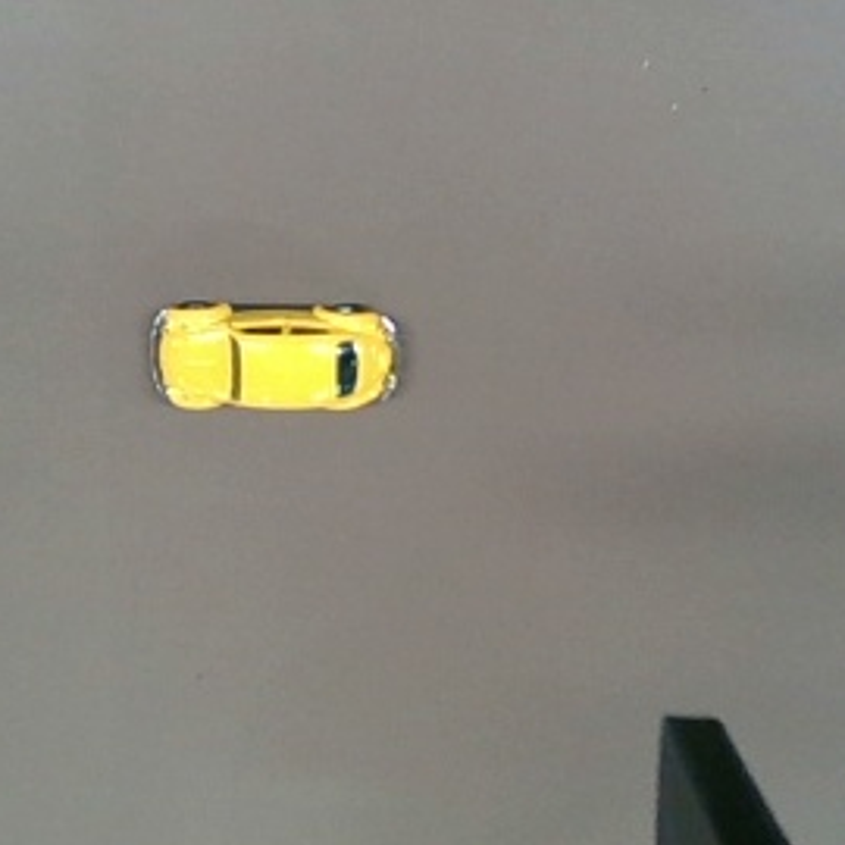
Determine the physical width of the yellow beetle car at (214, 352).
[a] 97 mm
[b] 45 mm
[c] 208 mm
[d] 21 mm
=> b
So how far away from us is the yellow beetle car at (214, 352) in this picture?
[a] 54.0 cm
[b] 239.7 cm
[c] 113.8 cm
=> a
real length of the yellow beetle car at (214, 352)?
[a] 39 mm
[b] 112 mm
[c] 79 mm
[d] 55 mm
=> b
